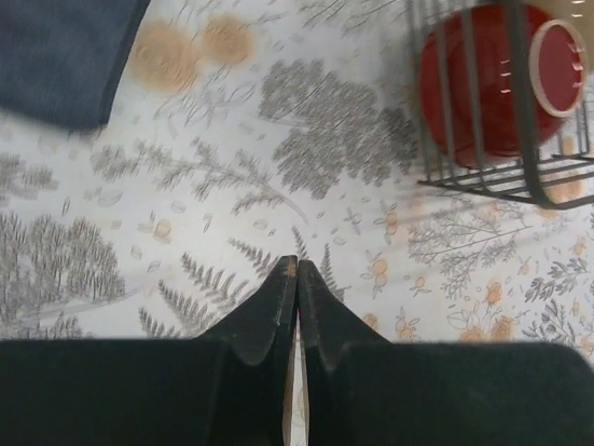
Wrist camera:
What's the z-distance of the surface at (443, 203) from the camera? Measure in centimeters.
Maybe 33.6 centimeters.
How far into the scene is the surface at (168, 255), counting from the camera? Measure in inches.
9.4 inches, roughly.
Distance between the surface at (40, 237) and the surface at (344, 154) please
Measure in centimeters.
That's roughly 18.7 centimeters.
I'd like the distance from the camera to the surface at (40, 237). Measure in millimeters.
It's about 209 millimeters away.
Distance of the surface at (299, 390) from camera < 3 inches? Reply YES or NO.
NO
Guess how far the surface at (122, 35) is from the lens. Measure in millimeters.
It's 210 millimeters away.
